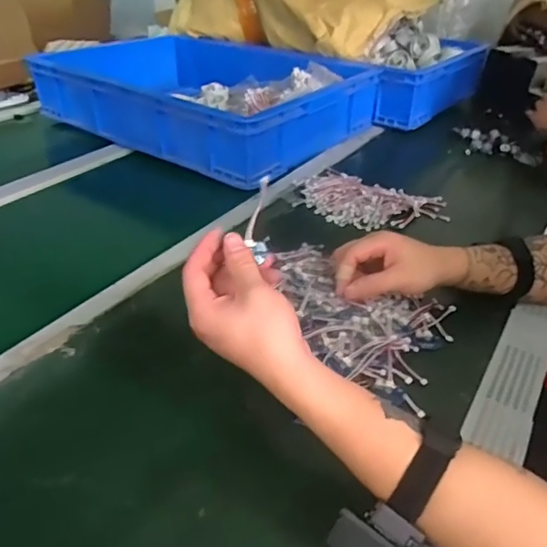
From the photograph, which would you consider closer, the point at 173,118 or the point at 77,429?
the point at 77,429

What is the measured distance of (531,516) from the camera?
0.32 m

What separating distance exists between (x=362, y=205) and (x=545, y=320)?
29.6cm

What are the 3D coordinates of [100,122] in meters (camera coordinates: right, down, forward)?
(-0.330, -0.288, 1.008)

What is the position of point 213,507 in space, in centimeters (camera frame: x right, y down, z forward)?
(-4.6, 18.1, 40.9)

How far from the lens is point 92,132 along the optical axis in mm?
1027

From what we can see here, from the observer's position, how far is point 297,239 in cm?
73.4

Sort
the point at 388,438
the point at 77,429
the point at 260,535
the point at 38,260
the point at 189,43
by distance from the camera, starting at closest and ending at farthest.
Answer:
the point at 388,438, the point at 260,535, the point at 77,429, the point at 38,260, the point at 189,43

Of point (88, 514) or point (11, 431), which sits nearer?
point (88, 514)

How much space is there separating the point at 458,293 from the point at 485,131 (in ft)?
2.04

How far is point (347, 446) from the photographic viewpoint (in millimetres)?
359

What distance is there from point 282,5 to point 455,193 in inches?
21.23

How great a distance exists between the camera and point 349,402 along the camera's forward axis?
0.37 metres

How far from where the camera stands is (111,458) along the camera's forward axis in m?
0.43

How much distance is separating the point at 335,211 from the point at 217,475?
0.45 meters

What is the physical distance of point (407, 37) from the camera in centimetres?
128.2

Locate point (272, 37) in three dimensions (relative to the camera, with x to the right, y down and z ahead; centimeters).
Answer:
(-0.3, -53.0, 118.7)

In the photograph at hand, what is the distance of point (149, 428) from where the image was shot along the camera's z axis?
0.45 metres

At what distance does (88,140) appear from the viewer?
1.07 metres

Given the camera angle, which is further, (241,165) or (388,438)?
(241,165)

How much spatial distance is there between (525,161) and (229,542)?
93.6 cm

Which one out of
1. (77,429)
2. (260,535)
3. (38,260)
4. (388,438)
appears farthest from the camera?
(38,260)

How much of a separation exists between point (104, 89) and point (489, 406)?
0.81m
